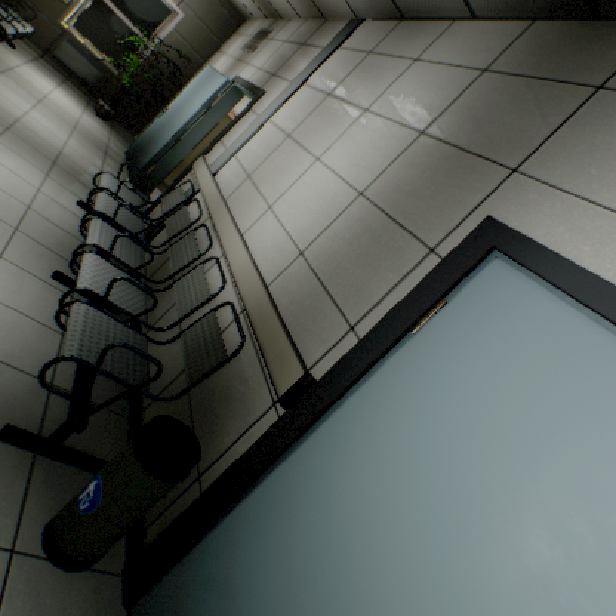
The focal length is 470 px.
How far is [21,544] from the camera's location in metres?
1.99

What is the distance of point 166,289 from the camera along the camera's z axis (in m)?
3.49

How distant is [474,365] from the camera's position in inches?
61.1

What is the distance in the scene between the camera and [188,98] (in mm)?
7356

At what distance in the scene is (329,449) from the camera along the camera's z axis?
70.7 inches

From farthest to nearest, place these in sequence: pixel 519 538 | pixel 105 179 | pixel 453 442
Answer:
pixel 105 179, pixel 453 442, pixel 519 538

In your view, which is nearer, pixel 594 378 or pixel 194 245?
pixel 594 378

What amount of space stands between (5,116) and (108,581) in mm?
5090

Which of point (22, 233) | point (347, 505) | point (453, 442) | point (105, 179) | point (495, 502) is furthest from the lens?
point (105, 179)

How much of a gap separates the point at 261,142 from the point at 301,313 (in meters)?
2.54

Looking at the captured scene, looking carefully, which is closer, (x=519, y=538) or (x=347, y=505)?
(x=519, y=538)

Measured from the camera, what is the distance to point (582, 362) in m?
1.31

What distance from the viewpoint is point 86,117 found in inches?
316

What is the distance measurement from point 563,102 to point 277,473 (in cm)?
198

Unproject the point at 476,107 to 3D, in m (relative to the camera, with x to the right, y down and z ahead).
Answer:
(0.89, -1.06, 2.37)

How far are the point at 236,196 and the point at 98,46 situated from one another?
733cm

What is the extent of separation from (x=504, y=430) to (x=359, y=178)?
6.04 ft

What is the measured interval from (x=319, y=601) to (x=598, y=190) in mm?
1651

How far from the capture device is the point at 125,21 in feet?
29.6

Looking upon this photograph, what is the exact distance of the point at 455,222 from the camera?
6.58 ft

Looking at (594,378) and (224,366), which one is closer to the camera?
(594,378)

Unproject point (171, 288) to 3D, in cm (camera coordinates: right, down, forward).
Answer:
(-97, -15, 350)

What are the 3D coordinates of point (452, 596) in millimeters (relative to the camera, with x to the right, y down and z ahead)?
(378, 741, 1243)
